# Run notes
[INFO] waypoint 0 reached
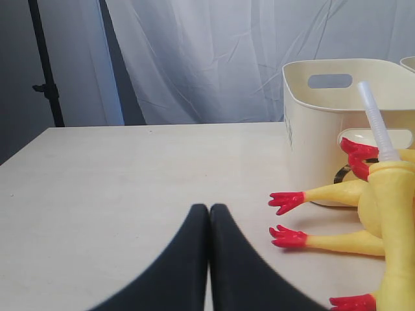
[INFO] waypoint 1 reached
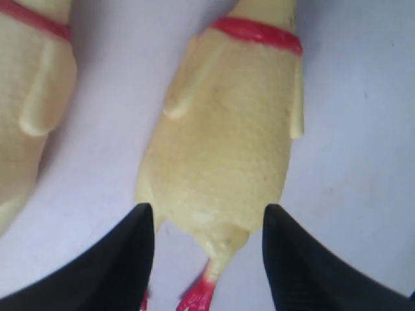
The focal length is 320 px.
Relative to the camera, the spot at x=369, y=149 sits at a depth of 246 mm.
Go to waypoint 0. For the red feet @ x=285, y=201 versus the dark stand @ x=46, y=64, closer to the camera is the red feet.
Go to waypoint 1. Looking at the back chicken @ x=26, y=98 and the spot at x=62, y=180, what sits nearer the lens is the back chicken @ x=26, y=98.
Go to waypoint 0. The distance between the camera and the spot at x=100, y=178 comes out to 519 mm.
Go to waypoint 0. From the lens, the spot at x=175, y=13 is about 769 mm away.
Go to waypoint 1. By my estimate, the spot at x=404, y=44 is 228 mm from the camera.
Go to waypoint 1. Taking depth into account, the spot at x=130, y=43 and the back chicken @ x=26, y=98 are 75 mm apart.
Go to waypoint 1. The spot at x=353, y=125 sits 239 mm from the camera.
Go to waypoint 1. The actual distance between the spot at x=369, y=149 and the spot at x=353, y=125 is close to 24 mm.
